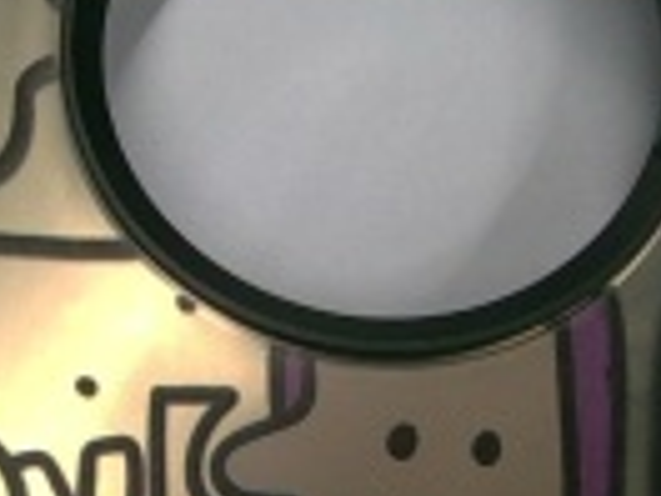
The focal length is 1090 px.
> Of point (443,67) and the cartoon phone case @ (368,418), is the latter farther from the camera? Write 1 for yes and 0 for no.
0
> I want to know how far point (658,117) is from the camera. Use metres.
I'd say 0.103 m.
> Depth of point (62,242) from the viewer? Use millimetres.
Somewhere near 93 mm.
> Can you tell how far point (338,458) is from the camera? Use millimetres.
Estimated at 90 mm.
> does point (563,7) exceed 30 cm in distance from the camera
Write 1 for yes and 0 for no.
0
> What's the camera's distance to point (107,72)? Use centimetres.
10.8 cm, roughly.
